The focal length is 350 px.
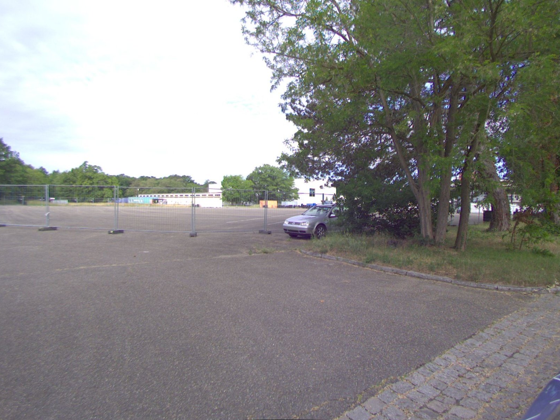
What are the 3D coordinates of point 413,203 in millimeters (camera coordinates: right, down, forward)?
(4262, -210, 10995)

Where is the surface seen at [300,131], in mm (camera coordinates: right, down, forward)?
(657, -2430, 11166)

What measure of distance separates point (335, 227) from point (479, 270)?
6.01 metres

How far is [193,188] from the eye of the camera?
14.6 meters

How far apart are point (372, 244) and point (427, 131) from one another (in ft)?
11.6

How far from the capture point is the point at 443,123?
9927mm

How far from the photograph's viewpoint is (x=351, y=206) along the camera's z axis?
39.8 feet

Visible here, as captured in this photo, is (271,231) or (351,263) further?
(271,231)

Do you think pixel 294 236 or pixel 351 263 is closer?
pixel 351 263

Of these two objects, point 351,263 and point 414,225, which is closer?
point 351,263

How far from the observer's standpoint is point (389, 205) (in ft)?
36.2

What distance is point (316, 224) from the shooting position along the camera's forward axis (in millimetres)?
14065

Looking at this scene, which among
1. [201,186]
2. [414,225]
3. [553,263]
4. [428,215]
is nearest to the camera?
[553,263]

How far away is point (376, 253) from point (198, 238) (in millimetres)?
7325

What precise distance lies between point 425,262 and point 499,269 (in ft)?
4.82

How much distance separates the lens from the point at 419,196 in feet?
34.1

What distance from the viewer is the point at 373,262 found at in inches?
339

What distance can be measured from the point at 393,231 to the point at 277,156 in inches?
189

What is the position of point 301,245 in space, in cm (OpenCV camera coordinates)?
(75, 121, 1215)

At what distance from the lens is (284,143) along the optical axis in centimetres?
1176

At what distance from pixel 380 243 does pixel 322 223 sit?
408cm

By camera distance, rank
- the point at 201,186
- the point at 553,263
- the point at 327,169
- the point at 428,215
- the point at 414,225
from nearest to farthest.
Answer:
the point at 553,263 < the point at 428,215 < the point at 414,225 < the point at 201,186 < the point at 327,169

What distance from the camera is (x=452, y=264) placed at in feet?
25.9
